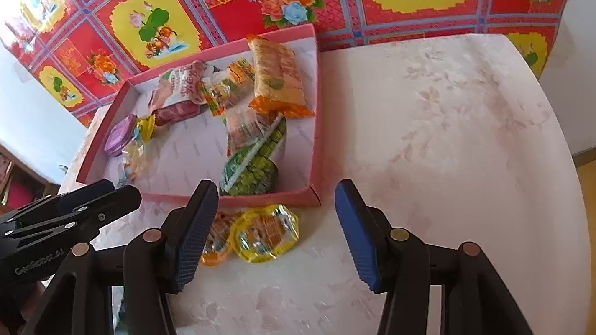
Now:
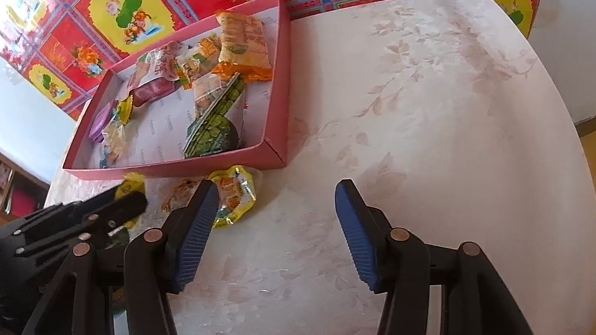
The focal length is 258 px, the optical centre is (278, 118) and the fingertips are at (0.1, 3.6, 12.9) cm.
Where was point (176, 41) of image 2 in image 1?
[201, 61]
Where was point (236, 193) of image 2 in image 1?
[278, 231]
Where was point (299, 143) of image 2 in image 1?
[334, 183]
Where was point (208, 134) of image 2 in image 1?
[253, 175]
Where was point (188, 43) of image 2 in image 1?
[214, 64]
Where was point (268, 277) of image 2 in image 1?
[303, 309]
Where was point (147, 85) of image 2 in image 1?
[172, 106]
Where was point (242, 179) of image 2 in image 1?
[285, 219]
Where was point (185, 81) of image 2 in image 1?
[213, 107]
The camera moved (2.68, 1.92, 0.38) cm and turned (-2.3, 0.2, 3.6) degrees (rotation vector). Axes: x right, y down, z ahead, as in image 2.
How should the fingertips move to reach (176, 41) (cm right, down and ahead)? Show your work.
Match in image 1: (201, 61)
Lens distortion: too large to triangulate
Depth ≈ 28.5 cm
Right of the camera ≈ -12.3 cm
Down from the camera ≈ -9.3 cm
Offset = (right, down, depth) − fingertips = (-12.3, -9.3, 28.5) − (0.1, 3.6, 12.9) = (-12.4, -12.9, 15.6) cm
Between the fingers? no
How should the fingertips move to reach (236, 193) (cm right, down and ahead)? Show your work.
Match in image 1: (278, 231)
Lens distortion: small
Without the rotation = (278, 231) rotated by (2.3, -0.2, -3.6) degrees = (284, 219)
Disparity in x = 284 − 236 = 48 px
Pixels from centre = 284 − 278 = 6 px
Depth = (focal length × move right − pixels from centre × move ahead) / disparity = (258 × 2.68 − 6 × 0.38) / 48 = (691.44 − 2.28) / 48 = 689.16 / 48 = 14.4 cm
Right of the camera ≈ -2.4 cm
Down from the camera ≈ 4.4 cm
Offset = (right, down, depth) − fingertips = (-2.4, 4.4, 14.4) − (0.1, 3.6, 12.9) = (-2.5, 0.8, 1.5) cm
Between the fingers? maybe
